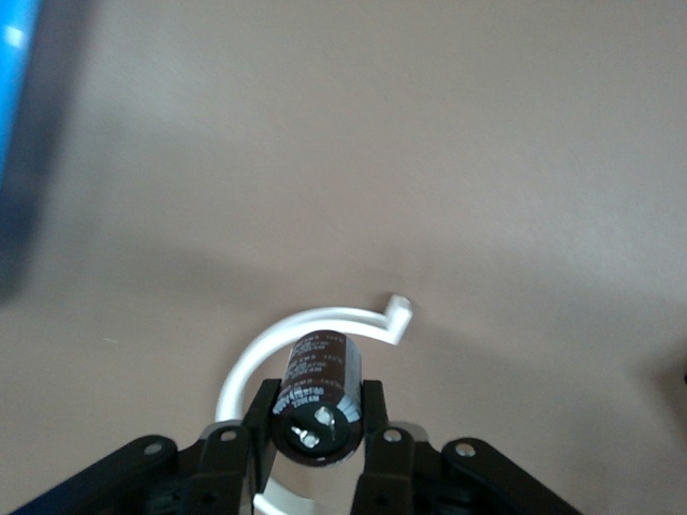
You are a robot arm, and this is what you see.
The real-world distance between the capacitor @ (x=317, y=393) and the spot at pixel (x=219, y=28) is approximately 9.0 in.
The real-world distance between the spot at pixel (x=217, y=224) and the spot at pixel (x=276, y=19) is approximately 5.2 in.
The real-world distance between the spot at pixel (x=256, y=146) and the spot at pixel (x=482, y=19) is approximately 6.2 in.
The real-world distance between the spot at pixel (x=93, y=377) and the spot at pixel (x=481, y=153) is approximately 12.1 in.
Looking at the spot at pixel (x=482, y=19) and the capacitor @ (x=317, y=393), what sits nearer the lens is the capacitor @ (x=317, y=393).
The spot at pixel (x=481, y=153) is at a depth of 10.4 in.
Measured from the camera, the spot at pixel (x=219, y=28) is 9.8 in away.
